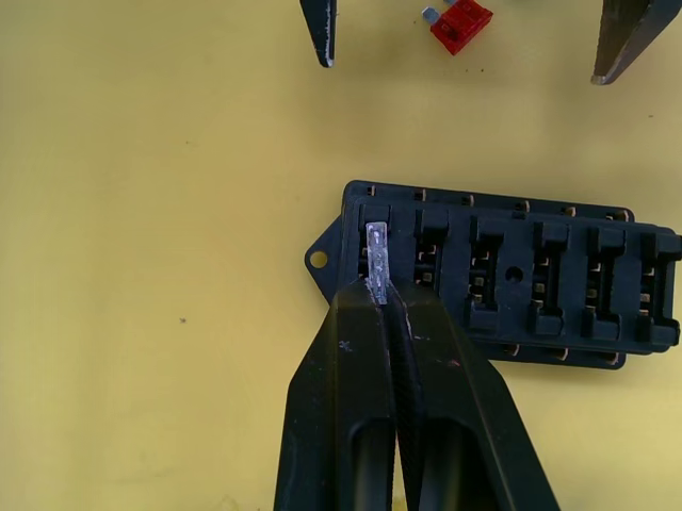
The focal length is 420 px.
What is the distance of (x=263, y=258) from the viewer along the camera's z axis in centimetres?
13.0

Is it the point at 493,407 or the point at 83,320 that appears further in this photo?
the point at 83,320

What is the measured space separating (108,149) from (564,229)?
0.139 meters

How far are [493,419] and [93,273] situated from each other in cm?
12.2

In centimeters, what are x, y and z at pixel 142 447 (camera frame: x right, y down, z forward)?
(-6.0, 5.9, 12.4)

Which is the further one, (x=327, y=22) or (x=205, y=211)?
(x=205, y=211)

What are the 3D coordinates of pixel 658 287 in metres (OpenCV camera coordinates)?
(0.089, 0.010, 0.115)

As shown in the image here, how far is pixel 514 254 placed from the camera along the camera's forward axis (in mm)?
114

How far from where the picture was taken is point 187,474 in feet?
0.404

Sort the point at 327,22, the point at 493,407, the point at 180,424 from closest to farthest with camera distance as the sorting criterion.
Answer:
the point at 493,407 < the point at 327,22 < the point at 180,424

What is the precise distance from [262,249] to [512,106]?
0.093 m

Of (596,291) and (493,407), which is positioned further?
(596,291)

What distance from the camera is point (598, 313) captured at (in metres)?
0.114

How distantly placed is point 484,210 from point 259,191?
6.8cm

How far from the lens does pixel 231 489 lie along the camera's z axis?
123mm

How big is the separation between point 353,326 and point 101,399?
9.6 centimetres

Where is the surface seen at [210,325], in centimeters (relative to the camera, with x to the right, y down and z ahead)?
(-4.0, 2.2, 12.7)

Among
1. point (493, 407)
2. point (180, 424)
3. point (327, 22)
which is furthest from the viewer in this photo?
point (180, 424)

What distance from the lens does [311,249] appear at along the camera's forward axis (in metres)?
0.124

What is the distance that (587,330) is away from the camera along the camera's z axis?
111 millimetres

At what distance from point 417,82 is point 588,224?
0.068m

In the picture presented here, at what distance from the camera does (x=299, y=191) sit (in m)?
0.132

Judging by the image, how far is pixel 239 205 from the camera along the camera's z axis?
0.431 ft
